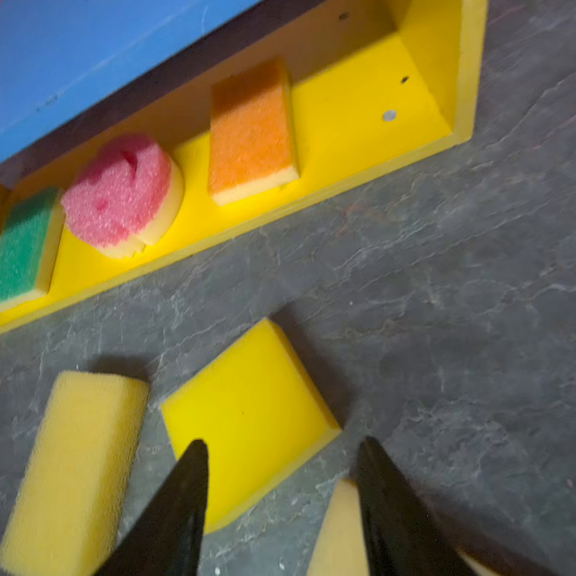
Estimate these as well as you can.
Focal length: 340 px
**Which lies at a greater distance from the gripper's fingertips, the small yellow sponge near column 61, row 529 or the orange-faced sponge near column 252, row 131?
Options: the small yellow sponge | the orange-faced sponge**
the orange-faced sponge

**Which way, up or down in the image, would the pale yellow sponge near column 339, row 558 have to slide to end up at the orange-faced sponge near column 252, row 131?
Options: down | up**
up

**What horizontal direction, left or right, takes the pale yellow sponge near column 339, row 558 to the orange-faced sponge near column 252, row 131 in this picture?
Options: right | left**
left

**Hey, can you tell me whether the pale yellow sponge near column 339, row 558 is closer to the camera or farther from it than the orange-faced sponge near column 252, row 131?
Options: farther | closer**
closer

